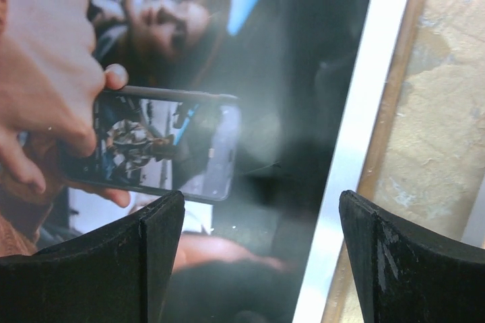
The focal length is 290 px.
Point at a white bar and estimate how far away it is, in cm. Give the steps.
Location: (384, 13)
Opposite edges: (333, 157), (363, 164)
Size in the image = √((363 − 333)² + (164 − 157)²) = 31 px
Real size ≈ 1.7 cm
Distance from the camera = focal length × real size ÷ size in the image = 290 × 1.7 ÷ 31 = 15.9 cm
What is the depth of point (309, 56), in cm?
16.3
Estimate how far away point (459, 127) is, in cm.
15.5
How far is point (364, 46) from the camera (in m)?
0.16
